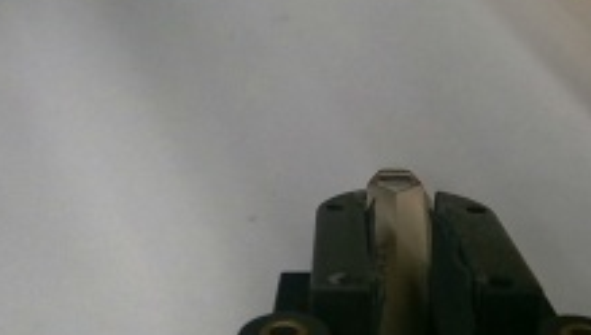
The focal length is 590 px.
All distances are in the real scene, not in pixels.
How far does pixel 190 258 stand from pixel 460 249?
62 millimetres

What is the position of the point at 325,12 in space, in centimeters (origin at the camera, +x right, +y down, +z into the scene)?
(0.8, -4.1, 15.7)

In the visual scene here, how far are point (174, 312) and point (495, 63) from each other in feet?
0.315

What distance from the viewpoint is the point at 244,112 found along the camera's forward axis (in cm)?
14.1

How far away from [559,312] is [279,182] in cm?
6.4

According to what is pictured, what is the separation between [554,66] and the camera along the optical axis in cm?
14.3

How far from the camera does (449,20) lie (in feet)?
0.503

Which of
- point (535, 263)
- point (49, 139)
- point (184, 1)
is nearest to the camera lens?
point (535, 263)

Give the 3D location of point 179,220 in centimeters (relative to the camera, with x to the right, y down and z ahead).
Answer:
(-2.4, 1.1, 12.6)

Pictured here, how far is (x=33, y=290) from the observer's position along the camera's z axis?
0.119 metres

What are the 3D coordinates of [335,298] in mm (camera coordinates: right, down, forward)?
(5, 16, 70)

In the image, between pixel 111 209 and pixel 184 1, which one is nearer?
pixel 111 209

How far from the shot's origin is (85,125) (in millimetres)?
141

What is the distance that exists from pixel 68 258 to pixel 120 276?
1.2 cm

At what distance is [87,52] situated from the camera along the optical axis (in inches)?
6.03

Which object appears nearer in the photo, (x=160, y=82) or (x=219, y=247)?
(x=219, y=247)

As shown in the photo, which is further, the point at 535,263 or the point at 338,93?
the point at 338,93

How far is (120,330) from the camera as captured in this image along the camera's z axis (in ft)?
0.372

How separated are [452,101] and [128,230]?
7.9cm

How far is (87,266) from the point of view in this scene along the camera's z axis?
12.1 cm

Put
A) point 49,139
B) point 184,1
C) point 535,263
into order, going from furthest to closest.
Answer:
point 184,1 > point 49,139 > point 535,263

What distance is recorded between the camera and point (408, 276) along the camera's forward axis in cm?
9.1
